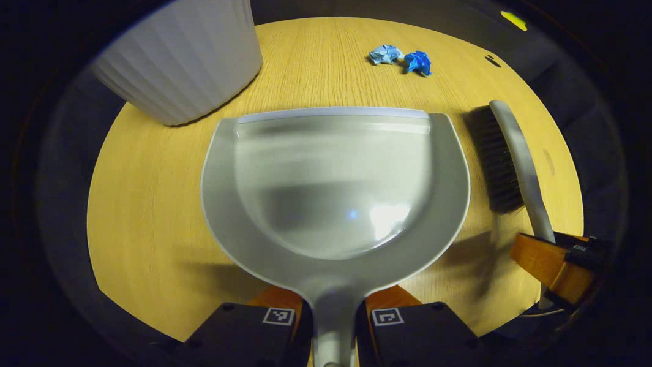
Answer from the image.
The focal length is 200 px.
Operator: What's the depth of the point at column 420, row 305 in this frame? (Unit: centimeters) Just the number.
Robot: 6.7
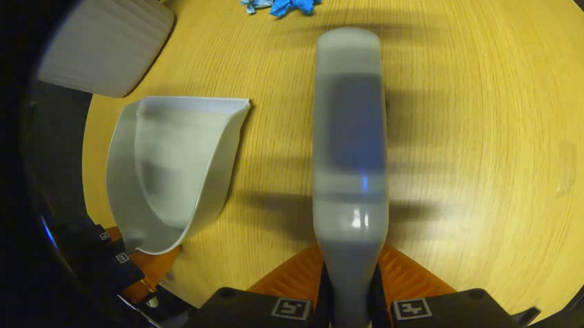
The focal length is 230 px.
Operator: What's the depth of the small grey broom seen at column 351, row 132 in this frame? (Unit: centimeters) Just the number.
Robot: 9.4
